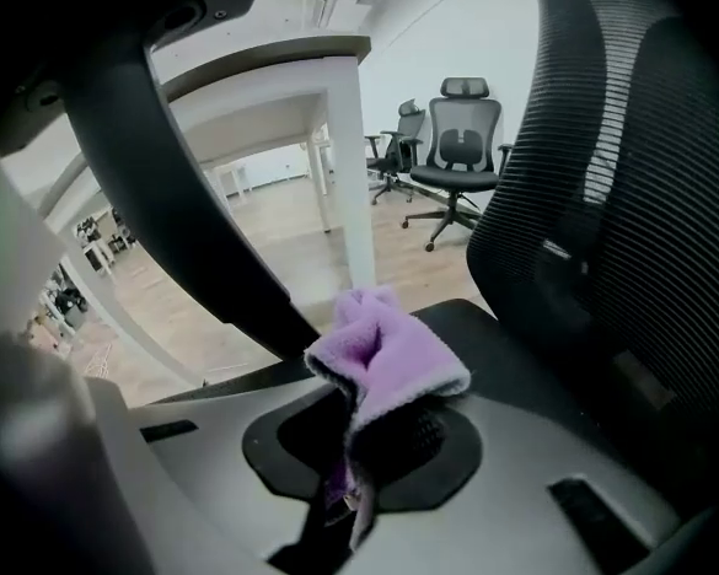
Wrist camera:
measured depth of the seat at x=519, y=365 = 11.4 cm.
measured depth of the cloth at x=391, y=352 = 9.1 cm.
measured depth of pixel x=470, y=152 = 100.3 cm.
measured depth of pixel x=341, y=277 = 99.5 cm.
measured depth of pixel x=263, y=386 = 11.2 cm.
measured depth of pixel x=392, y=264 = 103.4 cm.
